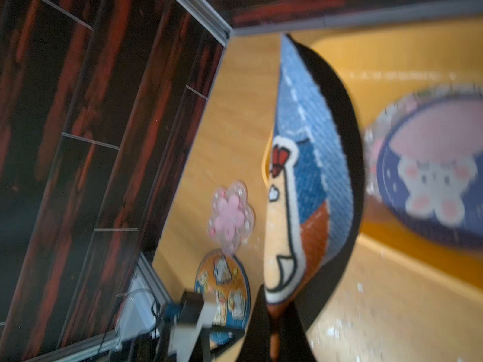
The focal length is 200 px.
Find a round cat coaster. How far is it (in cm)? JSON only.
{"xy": [467, 156], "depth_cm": 23.7}
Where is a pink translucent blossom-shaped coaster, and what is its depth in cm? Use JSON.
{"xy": [231, 223], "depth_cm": 46.6}
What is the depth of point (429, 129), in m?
0.261
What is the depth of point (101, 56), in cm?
47.5
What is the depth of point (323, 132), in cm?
6.7
